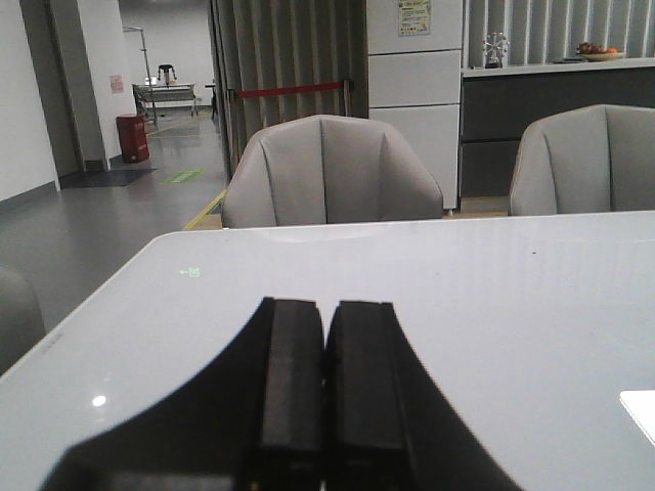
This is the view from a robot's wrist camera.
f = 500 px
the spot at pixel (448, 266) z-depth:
709 millimetres
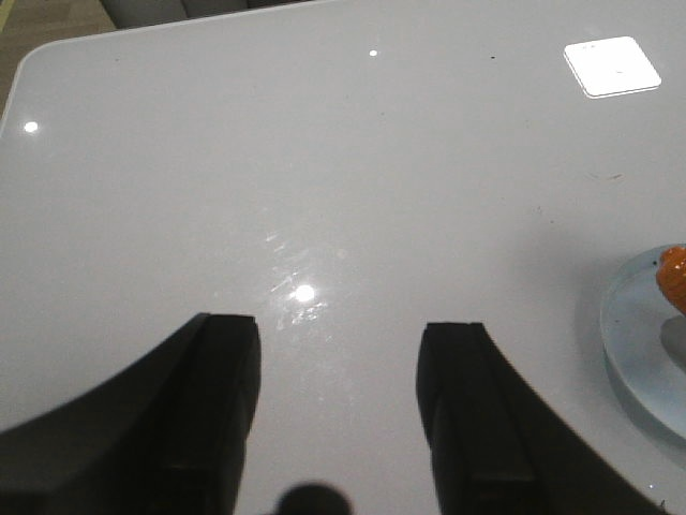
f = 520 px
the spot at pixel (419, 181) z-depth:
562 millimetres
